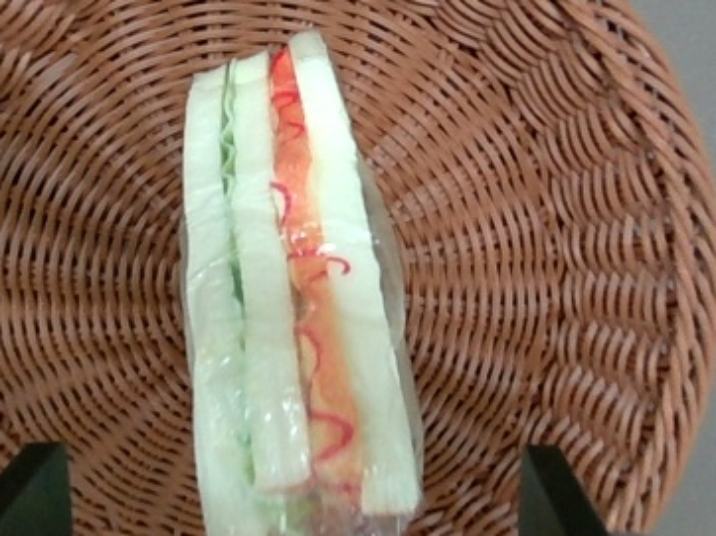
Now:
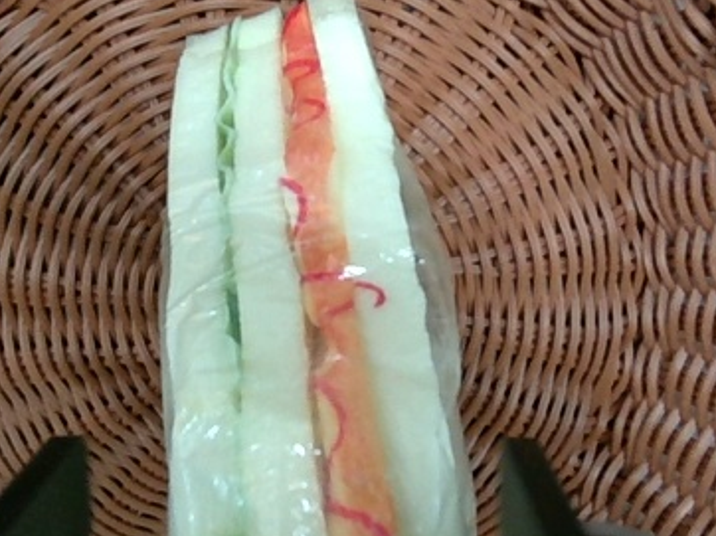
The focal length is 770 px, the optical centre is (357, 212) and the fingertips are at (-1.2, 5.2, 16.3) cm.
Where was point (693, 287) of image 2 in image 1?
[600, 270]
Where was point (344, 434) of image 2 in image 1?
[320, 362]
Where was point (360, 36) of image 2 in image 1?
[331, 74]
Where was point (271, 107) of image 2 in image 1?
[262, 129]
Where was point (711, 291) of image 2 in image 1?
[613, 273]
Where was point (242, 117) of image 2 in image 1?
[240, 137]
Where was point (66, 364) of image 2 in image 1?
[91, 342]
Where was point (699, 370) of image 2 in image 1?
[606, 337]
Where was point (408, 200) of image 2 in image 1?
[368, 199]
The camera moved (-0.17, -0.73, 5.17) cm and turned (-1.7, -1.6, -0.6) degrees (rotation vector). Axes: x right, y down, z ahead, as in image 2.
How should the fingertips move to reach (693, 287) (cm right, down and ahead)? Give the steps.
In image 1: (600, 270)
Lens distortion: small
With the camera's turn undone = (600, 270) rotated by (1.7, 1.6, 0.6) degrees = (623, 250)
Shift in x = 623 - 693 = -70 px
Pixels from centre = 623 - 357 = 266 px
Depth = (focal length * move right - pixels from centre * move ahead) / shift = (770 * (-0.17) - 266 * 5.17) / (-70) = (-130.9 - 1375.22) / (-70) = -1506.12 / (-70) = 21.5 cm
Right of the camera = (x - centre x) * depth / focal length = (693 - 357) * 21.5 / 770 = 9.4 cm
Down from the camera = (y - centre y) * depth / focal length = (287 - 212) * 21.5 / 770 = 2.1 cm
From the fingertips = (right, down, depth) - fingertips = (9.4, 2.1, 21.5) - (-1.2, 5.2, 16.3) = (10.6, -3.1, 5.2) cm
Is that point where the fingertips would close? no
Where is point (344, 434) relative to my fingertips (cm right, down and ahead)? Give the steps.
In image 1: (320, 362)
Lens distortion: small
With the camera's turn undone = (320, 362) rotated by (1.7, 1.6, 0.6) degrees = (340, 338)
Shift in y = 338 - 434 = -96 px
Pixels from centre = 338 - 212 = 126 px
Depth = (focal length * move down - pixels from centre * move ahead) / shift = (770 * (-0.73) - 126 * 5.17) / (-96) = (-562.1 - 651.42) / (-96) = -1213.52 / (-96) = 12.6 cm
Right of the camera = (x - centre x) * depth / focal length = (344 - 357) * 12.6 / 770 = -0.2 cm
Down from the camera = (y - centre y) * depth / focal length = (434 - 212) * 12.6 / 770 = 3.6 cm
From the fingertips = (right, down, depth) - fingertips = (-0.2, 3.6, 12.6) - (-1.2, 5.2, 16.3) = (1.0, -1.6, -3.7) cm
Is that point where the fingertips would close? no
